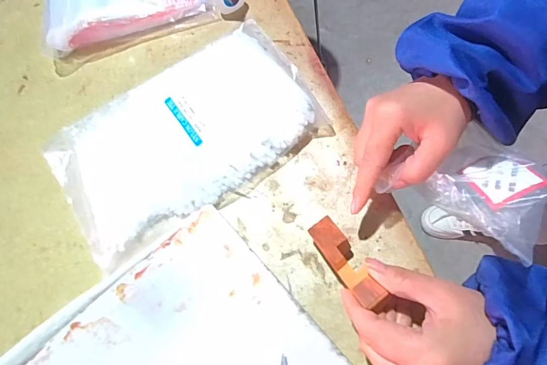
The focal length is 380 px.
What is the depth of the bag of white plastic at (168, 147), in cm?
36.6
